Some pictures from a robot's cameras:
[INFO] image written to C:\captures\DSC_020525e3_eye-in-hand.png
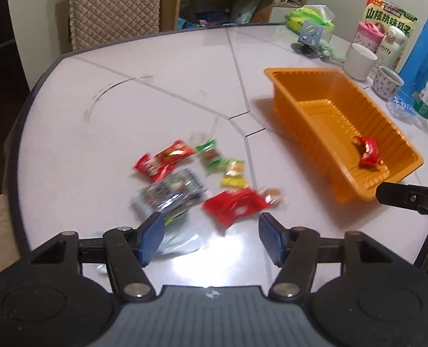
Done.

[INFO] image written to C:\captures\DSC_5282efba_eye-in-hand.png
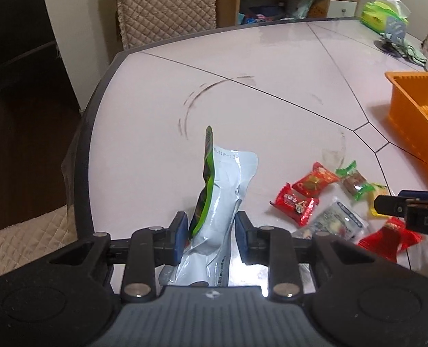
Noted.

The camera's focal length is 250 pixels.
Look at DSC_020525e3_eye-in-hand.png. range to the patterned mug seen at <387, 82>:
53.2cm
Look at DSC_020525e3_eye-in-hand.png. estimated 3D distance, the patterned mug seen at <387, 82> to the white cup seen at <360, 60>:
9.7cm
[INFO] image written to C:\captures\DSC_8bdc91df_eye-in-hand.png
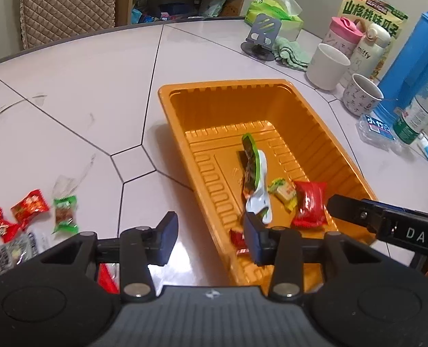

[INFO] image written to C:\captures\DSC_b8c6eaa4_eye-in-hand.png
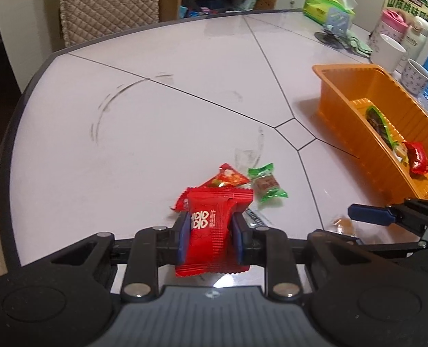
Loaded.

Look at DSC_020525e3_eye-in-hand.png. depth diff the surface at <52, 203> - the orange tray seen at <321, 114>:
-19.0cm
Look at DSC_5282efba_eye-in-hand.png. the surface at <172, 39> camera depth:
45.0cm
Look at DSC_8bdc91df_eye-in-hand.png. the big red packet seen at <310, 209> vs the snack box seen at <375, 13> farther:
the snack box
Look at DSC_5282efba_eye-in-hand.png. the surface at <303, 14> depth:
114.9cm
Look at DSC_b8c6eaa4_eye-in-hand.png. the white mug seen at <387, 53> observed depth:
47.7cm
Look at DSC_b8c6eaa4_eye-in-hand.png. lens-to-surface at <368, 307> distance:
4.8cm
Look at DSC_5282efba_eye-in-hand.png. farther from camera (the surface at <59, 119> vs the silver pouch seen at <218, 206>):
the surface at <59, 119>
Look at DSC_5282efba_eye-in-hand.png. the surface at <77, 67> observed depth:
112.1cm
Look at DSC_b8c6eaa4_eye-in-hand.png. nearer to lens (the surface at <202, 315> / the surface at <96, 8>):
the surface at <202, 315>
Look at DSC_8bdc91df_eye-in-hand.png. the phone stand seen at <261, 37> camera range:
49.5cm
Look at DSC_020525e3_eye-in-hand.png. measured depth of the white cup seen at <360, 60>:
55.7cm
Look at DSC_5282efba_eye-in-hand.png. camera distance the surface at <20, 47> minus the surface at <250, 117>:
148.4cm
